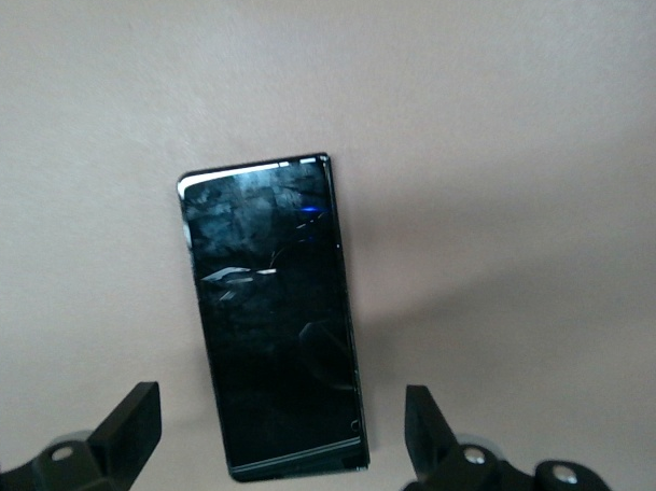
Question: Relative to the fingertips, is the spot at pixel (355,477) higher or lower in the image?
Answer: The spot at pixel (355,477) is lower in the image.

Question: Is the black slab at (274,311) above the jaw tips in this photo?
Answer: Yes.

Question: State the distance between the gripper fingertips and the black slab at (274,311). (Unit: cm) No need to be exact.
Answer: Looks like 4 centimeters.

